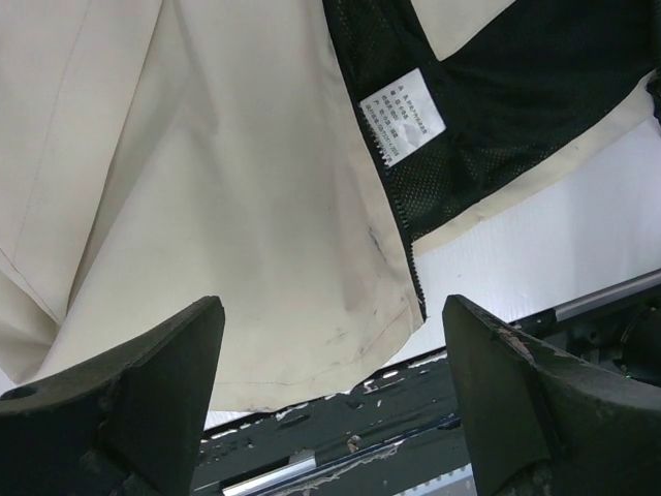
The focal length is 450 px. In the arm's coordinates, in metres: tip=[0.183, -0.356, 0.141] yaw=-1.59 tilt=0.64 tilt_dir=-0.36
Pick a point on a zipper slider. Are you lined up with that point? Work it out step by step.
Zipper slider: at (658, 88)
Spot straight below the gripper: (302, 253)
Offset right in the image ≈ 0.230 m
Offset up in the image ≈ 0.076 m
Image right, in the arm's axes = (cos(yaw), sin(yaw)) = (cos(-1.59), sin(-1.59)) = (-0.019, -1.000)
Image up, in the arm's axes = (-sin(yaw), cos(yaw)) = (1.000, -0.019)
Move = offset right · image right + offset up · image up = 0.230 · (-0.019, -1.000) + 0.076 · (1.000, -0.019) = (0.072, -0.231) m
Target = tip + move = (0.183, -0.356) + (0.072, -0.231) = (0.255, -0.587) m
Distance to move = √(0.072² + (-0.231)²) = 0.242 m
Lined up (within 0.02 m)? 0.242 ≥ 0.02, so no
